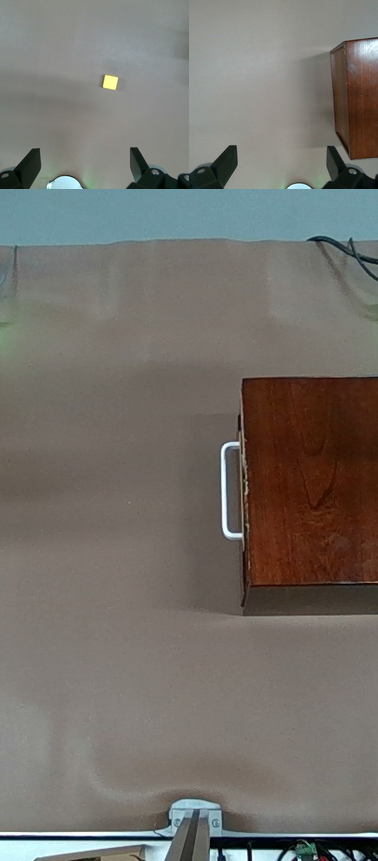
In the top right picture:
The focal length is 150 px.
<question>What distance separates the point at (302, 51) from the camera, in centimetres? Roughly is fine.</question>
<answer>Looking through the camera, the point at (302, 51) is about 62 centimetres away.</answer>
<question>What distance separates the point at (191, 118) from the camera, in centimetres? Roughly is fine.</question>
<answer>Looking through the camera, the point at (191, 118) is about 72 centimetres away.</answer>
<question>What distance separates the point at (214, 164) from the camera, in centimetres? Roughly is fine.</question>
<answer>Looking through the camera, the point at (214, 164) is about 12 centimetres away.</answer>
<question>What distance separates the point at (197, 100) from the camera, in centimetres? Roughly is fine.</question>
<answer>Looking through the camera, the point at (197, 100) is about 70 centimetres away.</answer>
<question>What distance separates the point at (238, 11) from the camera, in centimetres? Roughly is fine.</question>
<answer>Looking through the camera, the point at (238, 11) is about 62 centimetres away.</answer>
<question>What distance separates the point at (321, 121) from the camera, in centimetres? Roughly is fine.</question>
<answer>Looking through the camera, the point at (321, 121) is about 65 centimetres away.</answer>
